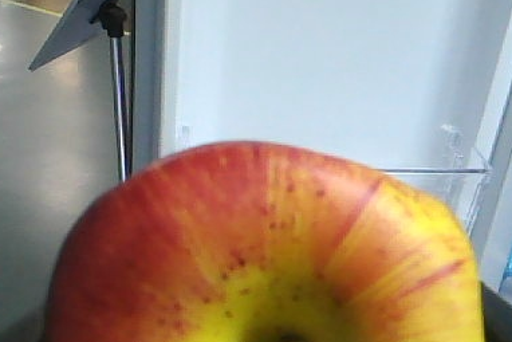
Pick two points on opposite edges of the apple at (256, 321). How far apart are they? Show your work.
True size ~ 6.0 cm
Opposite edges: (43, 321), (483, 321)
Size in pixels = 483 - 43 = 440 px
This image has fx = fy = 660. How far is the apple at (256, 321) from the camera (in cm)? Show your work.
Distance = focal length * true size / size in pixels = 660 * 6.0 / 440 = 9.0 cm
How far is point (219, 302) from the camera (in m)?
0.088
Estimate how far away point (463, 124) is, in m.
0.635
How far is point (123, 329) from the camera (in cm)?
8.7
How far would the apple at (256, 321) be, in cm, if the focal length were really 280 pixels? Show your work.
Distance = focal length * true size / size in pixels = 280 * 6.0 / 440 = 3.8 cm
